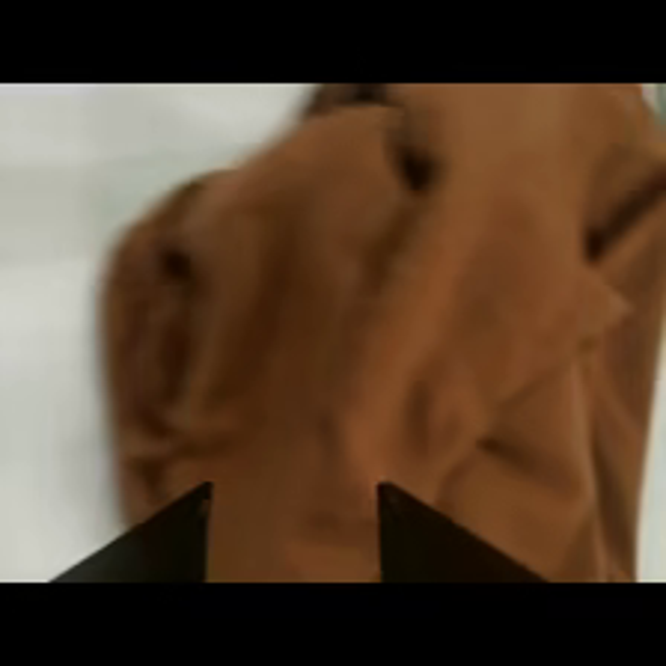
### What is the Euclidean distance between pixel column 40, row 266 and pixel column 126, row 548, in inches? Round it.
~7 in

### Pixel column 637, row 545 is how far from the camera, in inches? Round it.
~12 in

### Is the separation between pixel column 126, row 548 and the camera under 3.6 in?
No

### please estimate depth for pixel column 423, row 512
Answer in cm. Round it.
~17 cm

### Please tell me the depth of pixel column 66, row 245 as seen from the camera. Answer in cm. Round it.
~28 cm

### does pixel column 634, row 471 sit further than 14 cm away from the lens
Yes

